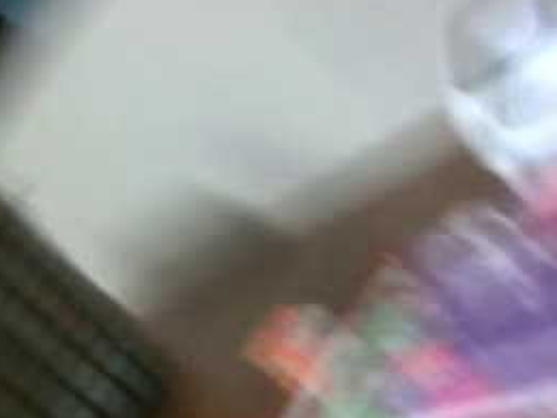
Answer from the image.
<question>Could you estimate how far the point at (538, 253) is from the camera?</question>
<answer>approx. 35.9 cm</answer>
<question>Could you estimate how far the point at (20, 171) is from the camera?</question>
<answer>approx. 101.8 cm</answer>
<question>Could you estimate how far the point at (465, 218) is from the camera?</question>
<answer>approx. 57.6 cm</answer>
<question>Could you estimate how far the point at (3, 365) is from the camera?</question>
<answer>approx. 58.5 cm</answer>
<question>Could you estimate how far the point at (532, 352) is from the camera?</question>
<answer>approx. 31.3 cm</answer>
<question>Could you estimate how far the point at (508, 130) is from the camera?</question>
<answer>approx. 48.6 cm</answer>
